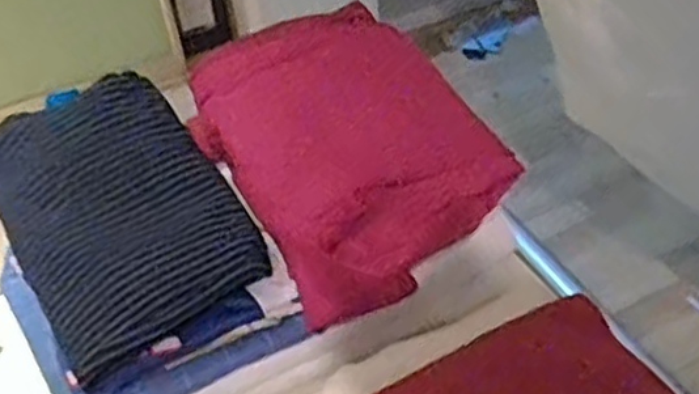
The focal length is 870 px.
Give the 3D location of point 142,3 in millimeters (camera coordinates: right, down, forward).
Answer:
(-382, -357, 1603)

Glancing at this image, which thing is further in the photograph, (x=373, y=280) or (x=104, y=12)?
(x=104, y=12)

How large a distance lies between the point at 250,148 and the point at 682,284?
3.106 feet

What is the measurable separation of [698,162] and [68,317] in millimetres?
614

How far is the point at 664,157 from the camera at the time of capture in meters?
0.89

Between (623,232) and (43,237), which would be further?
(623,232)

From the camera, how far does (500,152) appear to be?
0.68 metres

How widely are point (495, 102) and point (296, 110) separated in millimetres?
1019

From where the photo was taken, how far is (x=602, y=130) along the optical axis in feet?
2.98

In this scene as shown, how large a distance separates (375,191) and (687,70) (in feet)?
1.13

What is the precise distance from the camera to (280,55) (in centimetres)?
73.7

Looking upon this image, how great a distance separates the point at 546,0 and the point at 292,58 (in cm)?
31.4

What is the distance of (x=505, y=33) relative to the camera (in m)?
1.74

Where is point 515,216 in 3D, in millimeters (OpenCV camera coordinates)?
(293, 35, 1535)

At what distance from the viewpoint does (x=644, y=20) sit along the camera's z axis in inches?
31.42

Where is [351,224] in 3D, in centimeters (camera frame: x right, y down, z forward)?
(0.1, 1.9, 61.7)

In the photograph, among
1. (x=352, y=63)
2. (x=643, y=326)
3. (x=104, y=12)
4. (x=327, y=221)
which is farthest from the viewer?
(x=104, y=12)

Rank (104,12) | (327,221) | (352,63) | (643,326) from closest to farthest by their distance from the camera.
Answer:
1. (327,221)
2. (352,63)
3. (643,326)
4. (104,12)

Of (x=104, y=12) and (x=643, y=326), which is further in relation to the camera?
(x=104, y=12)

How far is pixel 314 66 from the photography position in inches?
28.68

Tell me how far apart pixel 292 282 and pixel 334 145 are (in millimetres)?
113

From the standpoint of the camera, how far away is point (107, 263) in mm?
642

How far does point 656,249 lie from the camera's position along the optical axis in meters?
1.42
